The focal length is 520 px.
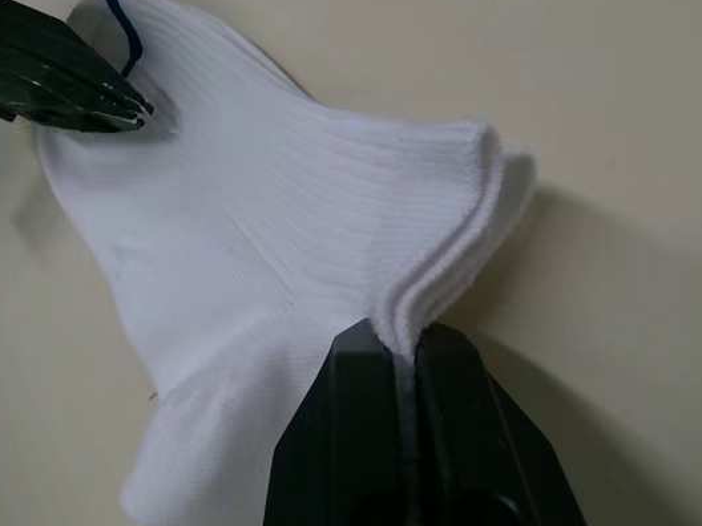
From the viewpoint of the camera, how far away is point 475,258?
9.1cm

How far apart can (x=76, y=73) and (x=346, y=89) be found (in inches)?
3.57

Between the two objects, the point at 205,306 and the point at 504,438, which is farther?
the point at 205,306

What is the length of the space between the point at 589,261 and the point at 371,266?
41mm

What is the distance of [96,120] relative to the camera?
0.569 ft

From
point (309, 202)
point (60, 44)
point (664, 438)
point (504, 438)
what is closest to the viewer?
point (504, 438)

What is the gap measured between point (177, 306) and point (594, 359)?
0.340 feet

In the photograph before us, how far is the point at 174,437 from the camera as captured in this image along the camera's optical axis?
99mm

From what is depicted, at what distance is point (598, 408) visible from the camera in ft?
0.30

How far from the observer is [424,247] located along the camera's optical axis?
0.287 ft

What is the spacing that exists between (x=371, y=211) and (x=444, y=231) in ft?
0.08

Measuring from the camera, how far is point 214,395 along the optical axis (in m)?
0.10

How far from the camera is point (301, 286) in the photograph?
0.12 meters

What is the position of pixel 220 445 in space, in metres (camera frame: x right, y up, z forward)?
(-0.024, -0.034, 0.094)

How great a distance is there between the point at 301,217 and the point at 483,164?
0.170ft

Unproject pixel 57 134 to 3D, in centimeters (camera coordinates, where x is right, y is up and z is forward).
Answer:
(-10.7, 4.7, 18.9)

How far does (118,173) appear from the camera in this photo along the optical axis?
0.570 ft

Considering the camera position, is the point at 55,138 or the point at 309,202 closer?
the point at 309,202

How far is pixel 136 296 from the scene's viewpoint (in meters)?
0.15

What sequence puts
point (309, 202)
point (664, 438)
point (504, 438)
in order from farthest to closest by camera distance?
point (309, 202), point (664, 438), point (504, 438)

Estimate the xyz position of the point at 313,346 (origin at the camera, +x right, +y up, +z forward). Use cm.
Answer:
(-0.7, -1.6, 10.1)

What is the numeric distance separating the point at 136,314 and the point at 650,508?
0.435 feet

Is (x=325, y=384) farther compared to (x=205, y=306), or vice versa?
(x=205, y=306)
